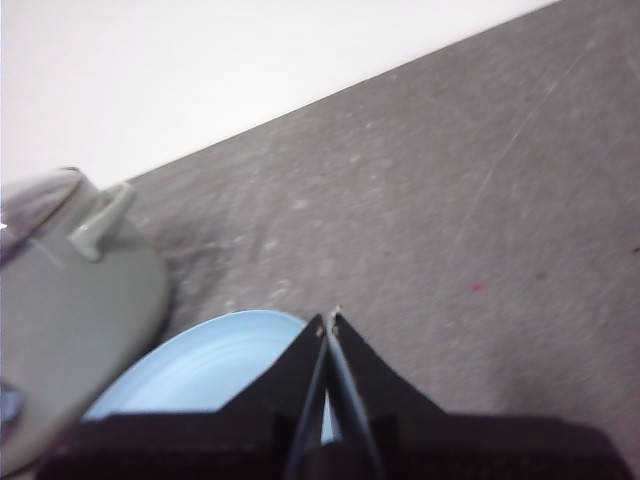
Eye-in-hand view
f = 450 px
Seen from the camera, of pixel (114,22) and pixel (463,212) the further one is pixel (114,22).
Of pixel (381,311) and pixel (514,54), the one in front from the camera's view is pixel (381,311).
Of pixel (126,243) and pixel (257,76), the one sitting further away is pixel (257,76).
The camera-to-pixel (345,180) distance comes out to 47.9cm.
